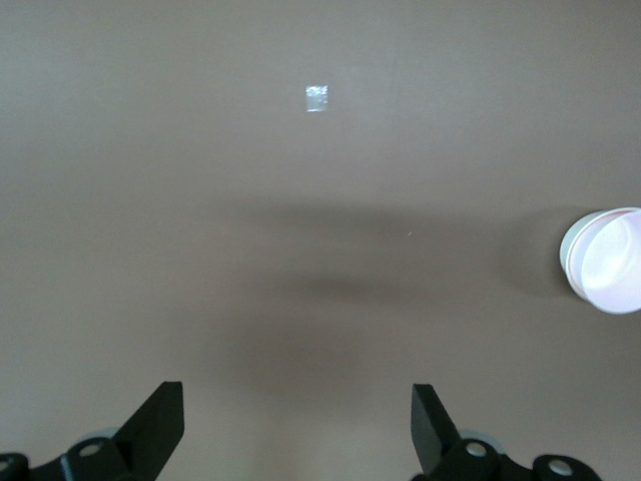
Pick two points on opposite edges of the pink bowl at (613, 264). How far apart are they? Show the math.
True span ≈ 12.3 cm
Opposite edges: (599, 211), (599, 309)
Span in the image = 309 - 211 = 98 px
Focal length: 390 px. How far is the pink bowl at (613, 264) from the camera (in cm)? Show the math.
Distance = focal length * true span / span in the image = 390 * 12.3 / 98 = 48.9 cm
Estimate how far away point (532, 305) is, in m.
0.53
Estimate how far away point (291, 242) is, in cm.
53.9
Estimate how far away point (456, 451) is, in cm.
10.5
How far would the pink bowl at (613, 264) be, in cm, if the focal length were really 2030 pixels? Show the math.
Distance = focal length * true span / span in the image = 2030 * 12.3 / 98 = 254.8 cm
